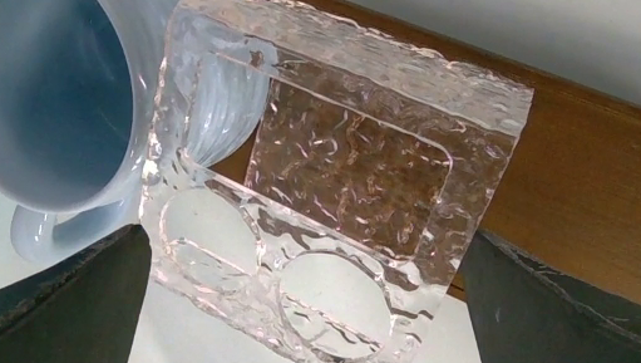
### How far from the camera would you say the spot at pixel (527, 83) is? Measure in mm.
203 mm.

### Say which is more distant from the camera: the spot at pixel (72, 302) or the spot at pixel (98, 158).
The spot at pixel (98, 158).

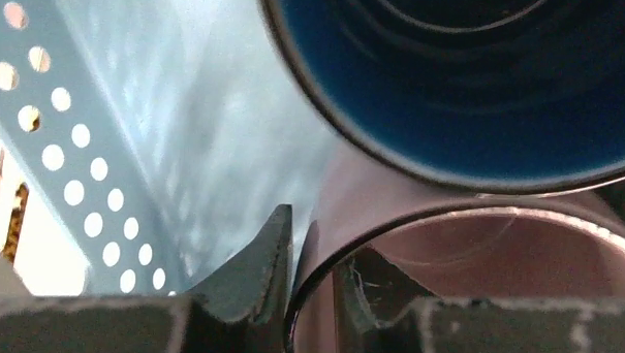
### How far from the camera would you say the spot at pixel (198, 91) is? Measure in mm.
172 mm.

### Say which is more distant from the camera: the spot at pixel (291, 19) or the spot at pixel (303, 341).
The spot at pixel (303, 341).

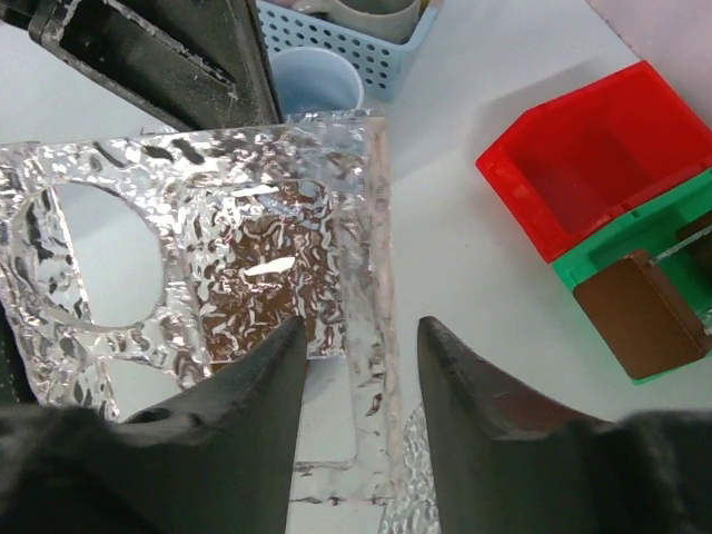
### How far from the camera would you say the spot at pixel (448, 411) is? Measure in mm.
89 mm.

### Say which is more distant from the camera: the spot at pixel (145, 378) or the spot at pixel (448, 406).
The spot at pixel (145, 378).

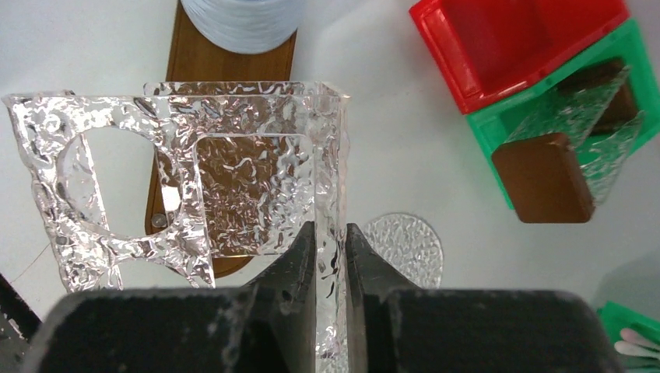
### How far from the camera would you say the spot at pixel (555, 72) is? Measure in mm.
305 mm.

